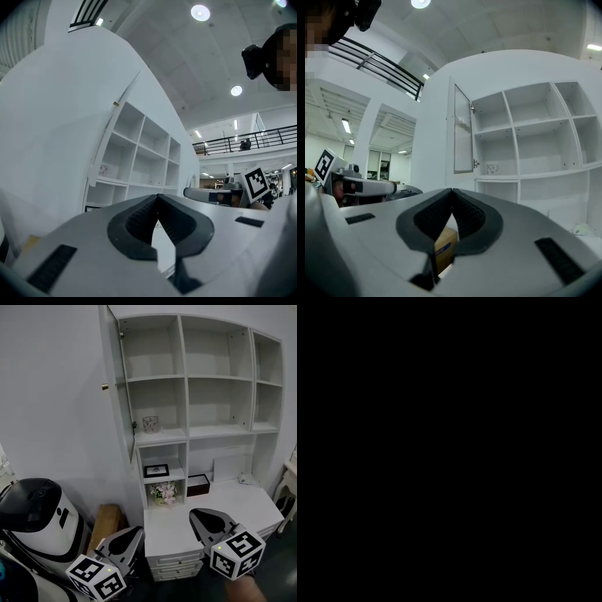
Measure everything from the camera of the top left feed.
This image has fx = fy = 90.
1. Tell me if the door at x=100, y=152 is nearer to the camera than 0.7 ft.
No
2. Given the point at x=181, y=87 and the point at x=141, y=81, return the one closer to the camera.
The point at x=141, y=81 is the nearer one.
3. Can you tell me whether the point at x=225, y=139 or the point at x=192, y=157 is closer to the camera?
The point at x=192, y=157 is in front.
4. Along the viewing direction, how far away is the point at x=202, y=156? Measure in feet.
12.6 ft or so.
